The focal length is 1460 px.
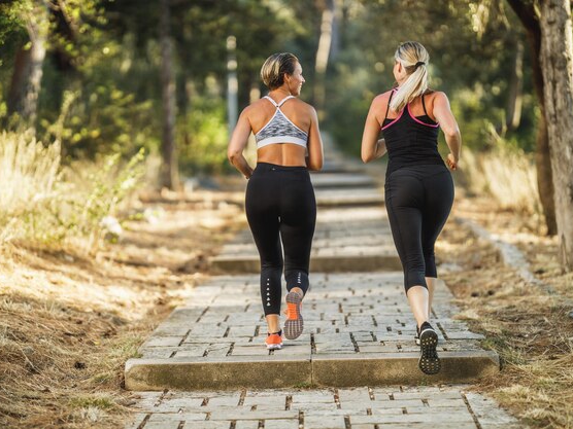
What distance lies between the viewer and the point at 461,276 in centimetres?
1534

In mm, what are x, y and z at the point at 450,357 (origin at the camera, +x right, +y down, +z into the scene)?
(1016, 885, 9007)

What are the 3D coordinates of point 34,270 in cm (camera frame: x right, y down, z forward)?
(-235, 52, 1355)

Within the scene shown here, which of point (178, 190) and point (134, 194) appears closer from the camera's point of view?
point (134, 194)

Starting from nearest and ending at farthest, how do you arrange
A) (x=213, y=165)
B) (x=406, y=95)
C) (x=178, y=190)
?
(x=406, y=95) < (x=178, y=190) < (x=213, y=165)

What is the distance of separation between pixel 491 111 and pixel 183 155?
861 cm

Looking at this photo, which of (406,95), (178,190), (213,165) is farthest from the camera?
(213,165)

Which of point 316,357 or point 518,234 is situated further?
point 518,234

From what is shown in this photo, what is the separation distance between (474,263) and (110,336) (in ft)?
20.7

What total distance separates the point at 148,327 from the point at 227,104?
126 ft

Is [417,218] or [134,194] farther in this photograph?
[134,194]

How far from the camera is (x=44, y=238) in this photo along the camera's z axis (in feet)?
48.7

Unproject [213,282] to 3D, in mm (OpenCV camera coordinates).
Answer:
(-783, 733, 15689)

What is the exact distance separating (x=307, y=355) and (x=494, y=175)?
1713 centimetres

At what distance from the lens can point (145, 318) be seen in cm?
1278

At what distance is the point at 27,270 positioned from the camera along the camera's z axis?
526 inches

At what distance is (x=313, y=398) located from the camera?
337 inches

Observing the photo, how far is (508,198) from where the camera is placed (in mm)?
24304

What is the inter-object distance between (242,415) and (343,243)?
11169 mm

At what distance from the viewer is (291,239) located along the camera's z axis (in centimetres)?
949

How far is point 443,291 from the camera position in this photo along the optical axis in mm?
13798

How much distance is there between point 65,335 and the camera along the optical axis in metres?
10.8

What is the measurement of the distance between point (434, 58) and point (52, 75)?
28.1 ft
